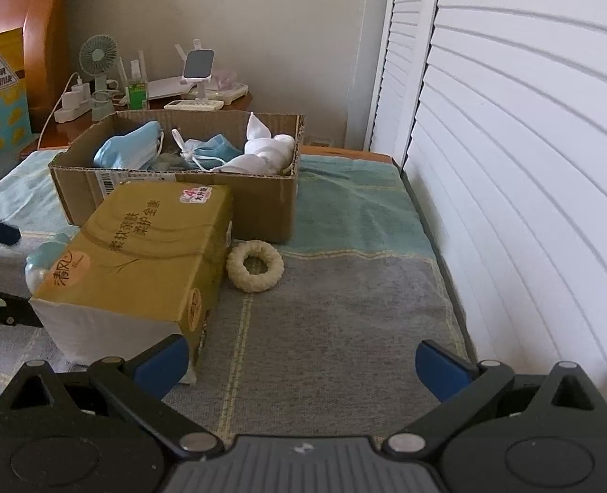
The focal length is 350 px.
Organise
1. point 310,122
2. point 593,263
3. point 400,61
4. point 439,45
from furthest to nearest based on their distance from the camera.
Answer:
point 310,122 > point 400,61 > point 439,45 > point 593,263

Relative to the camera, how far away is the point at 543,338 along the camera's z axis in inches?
6.03

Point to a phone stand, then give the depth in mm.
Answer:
(198,66), 676 mm

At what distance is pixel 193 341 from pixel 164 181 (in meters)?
0.132

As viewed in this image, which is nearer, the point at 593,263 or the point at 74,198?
the point at 593,263

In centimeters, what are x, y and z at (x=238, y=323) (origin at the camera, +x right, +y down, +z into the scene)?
(-4.3, 5.0, 22.6)

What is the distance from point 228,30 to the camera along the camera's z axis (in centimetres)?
80.1

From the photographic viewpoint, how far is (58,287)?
15.8 cm

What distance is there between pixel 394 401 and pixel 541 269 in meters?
0.113

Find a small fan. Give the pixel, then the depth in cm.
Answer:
[99,58], 63.6 cm

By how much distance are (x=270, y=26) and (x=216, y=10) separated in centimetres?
15.4

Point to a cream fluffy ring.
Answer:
(255, 265)

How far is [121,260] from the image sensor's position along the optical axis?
178mm

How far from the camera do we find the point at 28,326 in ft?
0.660

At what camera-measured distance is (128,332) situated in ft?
0.518

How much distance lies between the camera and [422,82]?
15.18 inches

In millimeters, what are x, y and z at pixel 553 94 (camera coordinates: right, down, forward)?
(142, -88, 149)

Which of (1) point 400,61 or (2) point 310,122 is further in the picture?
(2) point 310,122

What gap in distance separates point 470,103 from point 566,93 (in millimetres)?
129

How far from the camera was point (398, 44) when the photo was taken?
65.2 cm

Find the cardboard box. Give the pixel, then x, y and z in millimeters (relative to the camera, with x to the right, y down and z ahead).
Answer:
(264, 203), at (-30, -33, 268)
